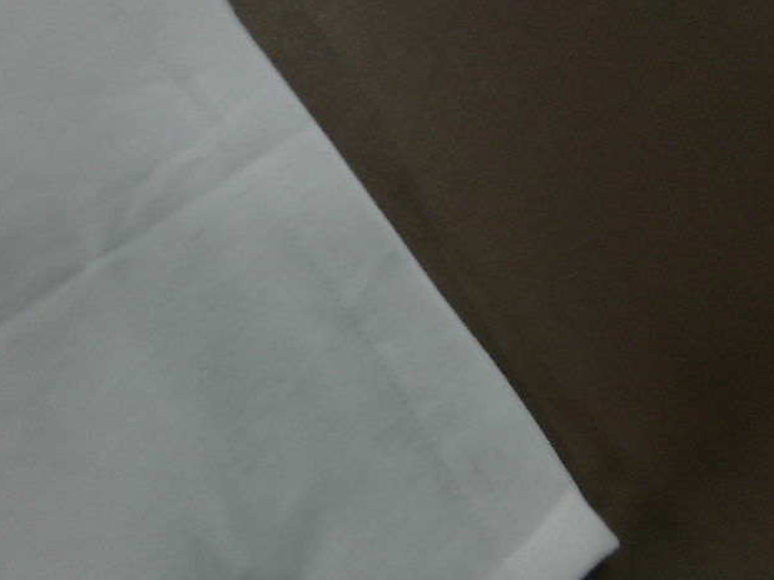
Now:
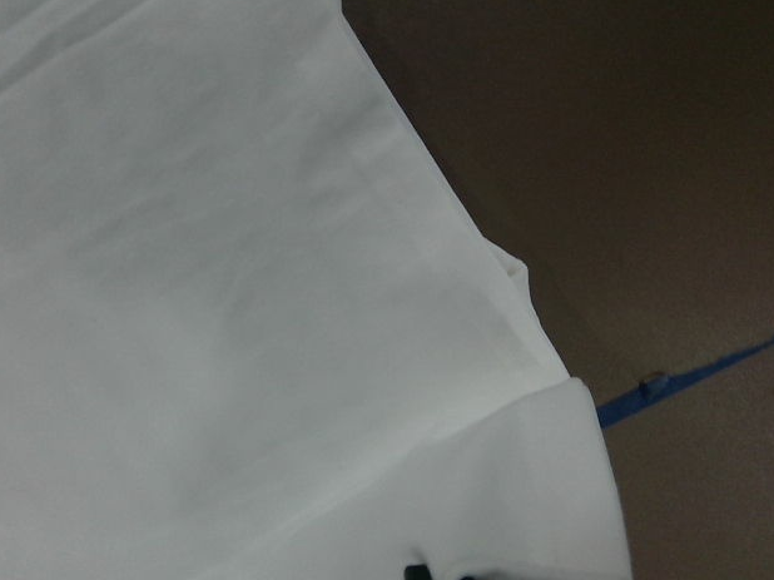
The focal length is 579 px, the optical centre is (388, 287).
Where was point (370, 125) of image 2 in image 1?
[395, 323]
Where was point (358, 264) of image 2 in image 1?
[385, 565]
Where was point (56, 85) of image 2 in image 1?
out of view
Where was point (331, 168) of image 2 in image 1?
[332, 396]
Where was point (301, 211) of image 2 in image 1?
[280, 473]
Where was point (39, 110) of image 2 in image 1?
out of view
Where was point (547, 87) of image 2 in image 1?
[661, 256]
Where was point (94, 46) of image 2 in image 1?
out of view
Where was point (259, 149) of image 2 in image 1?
[207, 370]
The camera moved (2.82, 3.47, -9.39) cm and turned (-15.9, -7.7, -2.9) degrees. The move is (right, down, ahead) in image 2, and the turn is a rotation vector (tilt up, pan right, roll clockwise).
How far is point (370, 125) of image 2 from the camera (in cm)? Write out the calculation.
Match in image 1: (395, 323)
Lens distortion: small
With the camera's turn undone = (395, 323) rotated by (15.9, 7.7, 2.9) degrees = (477, 162)
Disparity in x = 477 - 370 = 107 px
Pixels from centre = 477 - 388 = 89 px
Depth = (focal length * move right - pixels from centre * move ahead) / disparity = (579 * 2.82 - 89 * (-9.39)) / 107 = (1632.78 - (-835.71)) / 107 = 2468.49 / 107 = 23.1 cm
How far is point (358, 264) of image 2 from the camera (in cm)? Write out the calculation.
Match in image 1: (385, 565)
Lens distortion: small
With the camera's turn undone = (385, 565) rotated by (15.9, 7.7, 2.9) degrees = (451, 389)
Disparity in y = 389 - 264 = 125 px
Pixels from centre = 389 - 287 = 102 px
Depth = (focal length * move down - pixels from centre * move ahead) / disparity = (579 * 3.47 - 102 * (-9.39)) / 125 = (2009.13 - (-957.78)) / 125 = 2966.91 / 125 = 23.7 cm
